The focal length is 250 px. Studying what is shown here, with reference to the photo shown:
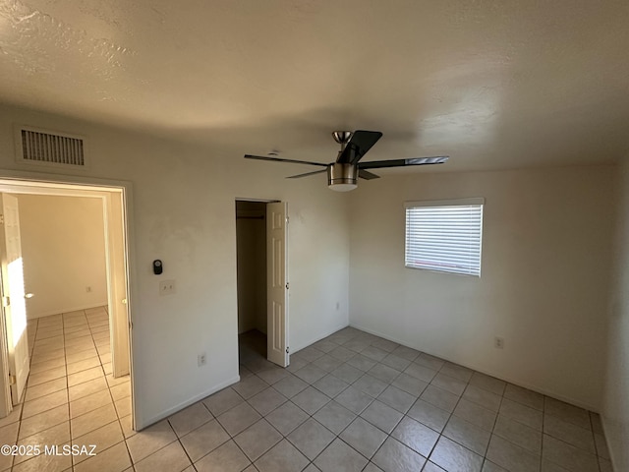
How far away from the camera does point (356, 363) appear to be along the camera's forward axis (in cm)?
340

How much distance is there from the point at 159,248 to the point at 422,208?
10.7ft

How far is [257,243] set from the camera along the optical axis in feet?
14.8

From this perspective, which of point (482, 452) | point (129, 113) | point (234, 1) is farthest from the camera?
point (482, 452)

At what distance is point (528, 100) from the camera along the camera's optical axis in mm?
1283

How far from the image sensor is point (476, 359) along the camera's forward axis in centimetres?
326

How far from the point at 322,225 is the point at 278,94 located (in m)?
2.70

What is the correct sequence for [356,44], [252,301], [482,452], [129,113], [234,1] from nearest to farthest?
[234,1] → [356,44] → [129,113] → [482,452] → [252,301]

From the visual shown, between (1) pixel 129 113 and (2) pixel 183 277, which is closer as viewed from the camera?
(1) pixel 129 113

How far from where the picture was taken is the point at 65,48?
976mm

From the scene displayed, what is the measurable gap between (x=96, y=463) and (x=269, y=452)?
1316mm

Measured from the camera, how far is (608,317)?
2.43 meters

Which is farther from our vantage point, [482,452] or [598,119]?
[482,452]

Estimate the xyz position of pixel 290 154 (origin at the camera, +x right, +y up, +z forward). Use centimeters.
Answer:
(-25, 83, 262)

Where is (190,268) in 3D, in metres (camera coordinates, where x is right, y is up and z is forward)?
(-1.25, -0.33, 2.56)

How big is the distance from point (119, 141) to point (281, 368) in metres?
2.98

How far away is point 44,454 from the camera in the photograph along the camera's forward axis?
2.04 metres

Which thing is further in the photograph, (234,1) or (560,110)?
(560,110)

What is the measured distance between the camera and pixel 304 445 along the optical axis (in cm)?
213

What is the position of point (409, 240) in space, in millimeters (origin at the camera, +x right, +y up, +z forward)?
(1397, -65, 3752)

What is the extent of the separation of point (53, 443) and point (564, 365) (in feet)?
16.0

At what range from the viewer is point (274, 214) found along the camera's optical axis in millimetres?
3254

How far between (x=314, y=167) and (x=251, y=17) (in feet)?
8.16
